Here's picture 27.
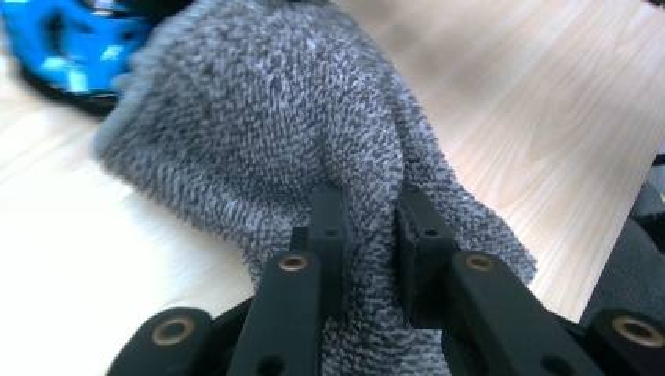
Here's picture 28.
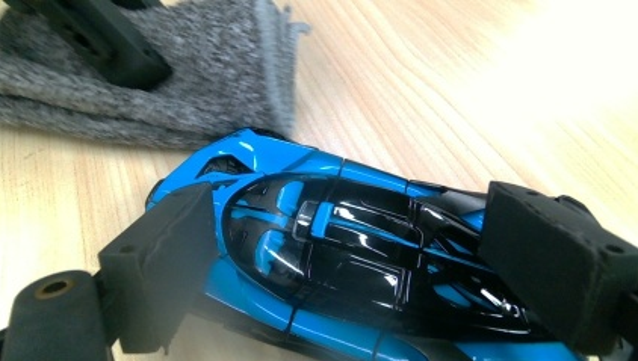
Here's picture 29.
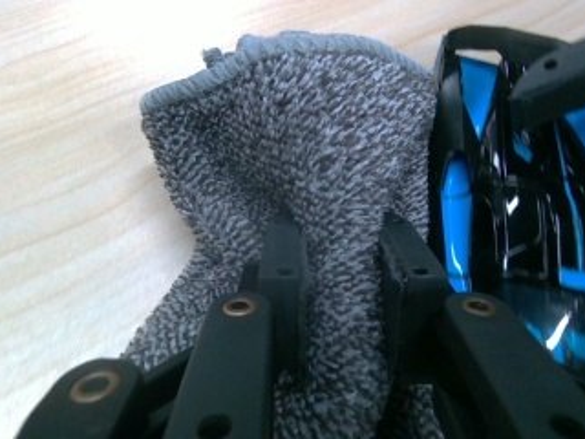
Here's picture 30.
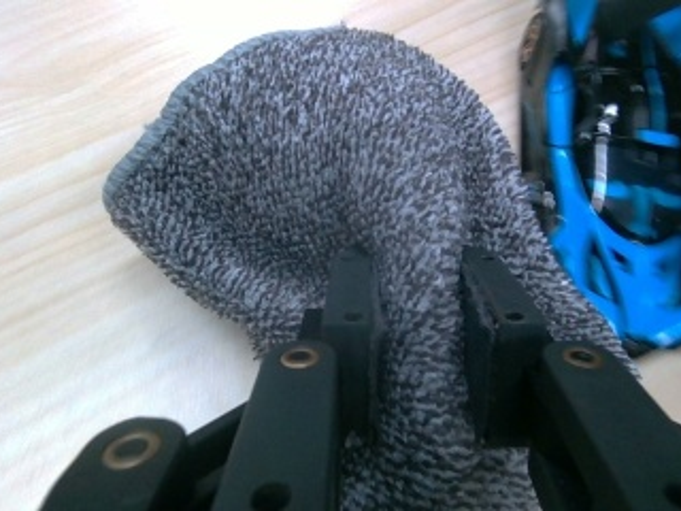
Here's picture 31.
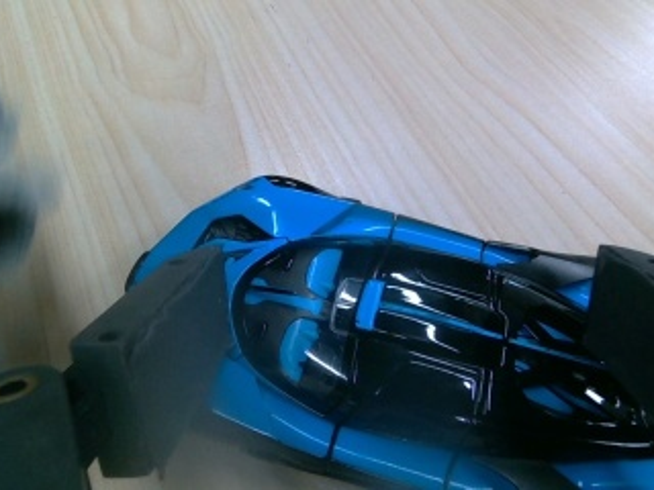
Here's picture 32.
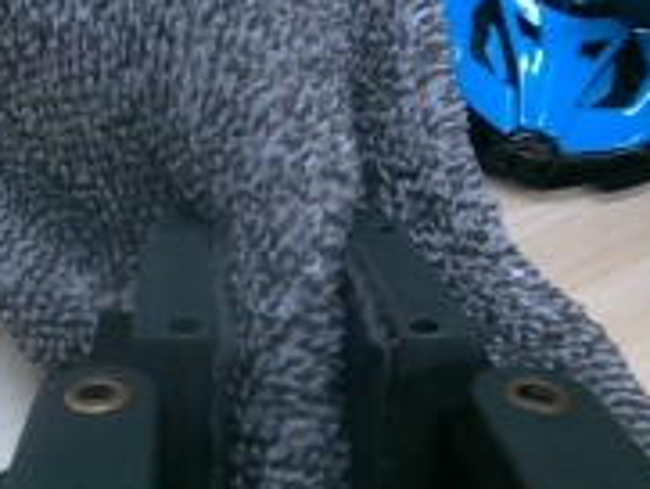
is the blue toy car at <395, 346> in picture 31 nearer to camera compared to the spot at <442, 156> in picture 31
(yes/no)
yes

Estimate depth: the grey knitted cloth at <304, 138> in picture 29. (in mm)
81mm, roughly.

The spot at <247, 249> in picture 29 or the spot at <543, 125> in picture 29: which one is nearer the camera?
The spot at <247, 249> in picture 29 sits closer.

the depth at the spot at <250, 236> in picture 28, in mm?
It's about 102mm away.

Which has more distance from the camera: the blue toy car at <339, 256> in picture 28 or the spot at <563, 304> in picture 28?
My answer is the blue toy car at <339, 256> in picture 28.

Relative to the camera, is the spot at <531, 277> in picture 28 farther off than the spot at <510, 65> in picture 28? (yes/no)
no

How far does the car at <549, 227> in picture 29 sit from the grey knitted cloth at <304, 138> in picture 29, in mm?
I'd say 71mm.

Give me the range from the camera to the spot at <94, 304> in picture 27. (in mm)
Depth: 119mm.

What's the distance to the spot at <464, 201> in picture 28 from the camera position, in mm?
It's 110mm away.

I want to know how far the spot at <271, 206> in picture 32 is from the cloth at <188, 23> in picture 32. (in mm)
Around 24mm, point to point.

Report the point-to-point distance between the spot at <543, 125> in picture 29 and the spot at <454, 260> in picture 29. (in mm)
It comes to 56mm.

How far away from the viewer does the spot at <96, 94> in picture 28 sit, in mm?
Close to 128mm.

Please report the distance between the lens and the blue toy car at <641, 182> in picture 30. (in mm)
141mm from the camera.

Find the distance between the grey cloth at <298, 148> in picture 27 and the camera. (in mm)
It's 89mm away.

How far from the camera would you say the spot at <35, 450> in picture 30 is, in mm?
Roughly 131mm.

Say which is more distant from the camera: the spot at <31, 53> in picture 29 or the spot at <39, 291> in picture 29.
It would be the spot at <31, 53> in picture 29.

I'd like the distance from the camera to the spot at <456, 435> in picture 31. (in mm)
About 86mm from the camera.

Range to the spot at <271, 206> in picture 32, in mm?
87mm.

